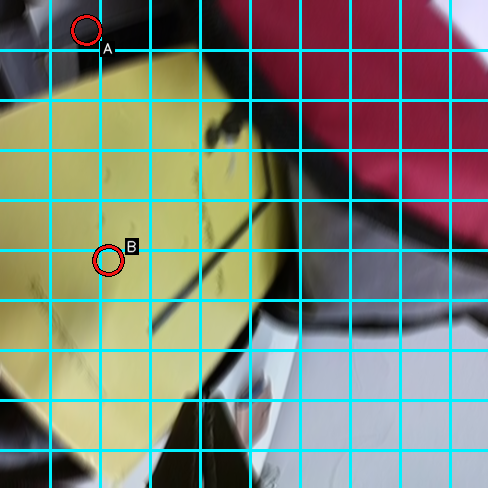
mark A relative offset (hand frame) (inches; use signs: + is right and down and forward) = -2.0, -3.9, 3.8
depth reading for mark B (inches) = 4.7
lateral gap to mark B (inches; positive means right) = -1.3
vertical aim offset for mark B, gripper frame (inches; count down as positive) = -0.9
